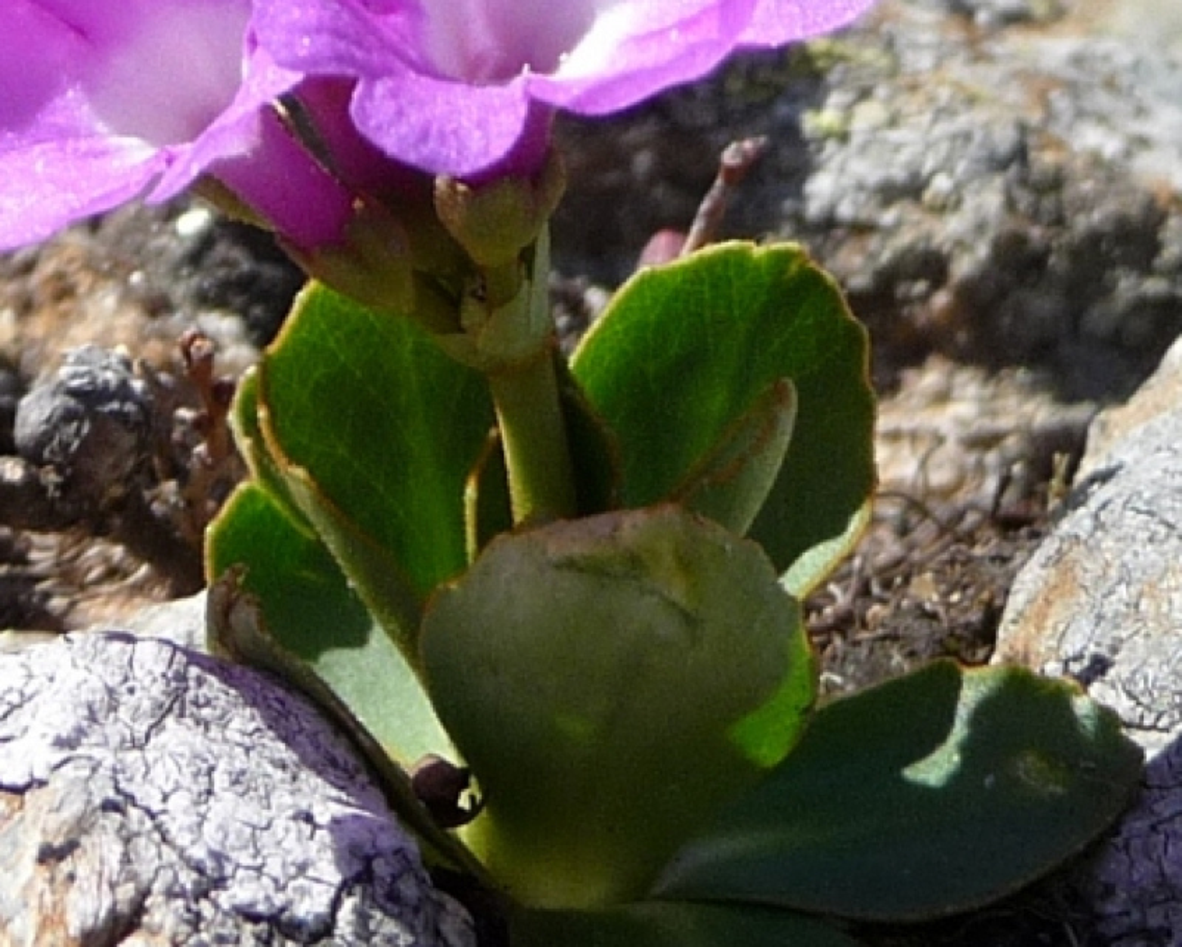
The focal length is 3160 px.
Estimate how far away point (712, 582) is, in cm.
15.8
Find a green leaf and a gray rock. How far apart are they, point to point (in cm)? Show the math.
Green leaf: pixel (921, 800), depth ≈ 17.4 cm
Gray rock: pixel (87, 423), depth ≈ 21.5 cm
Difference in the image plane ≈ 5.7 cm
Depth difference = 21.5 - 17.4 = 4.1 cm
Distance = √(difference in the image plane² + depth difference²) = √(5.7² + 4.1²) = 7.0 cm
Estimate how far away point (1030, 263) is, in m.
0.240
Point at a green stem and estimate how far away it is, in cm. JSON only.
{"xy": [535, 440], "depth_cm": 16.7}
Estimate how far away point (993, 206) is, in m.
0.241
